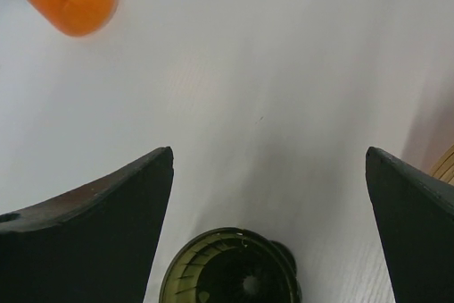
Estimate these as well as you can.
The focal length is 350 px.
Sideways distance, fingertips to the dark green ribbed dripper?
A) left: 1.4 inches
B) right: 1.4 inches

A

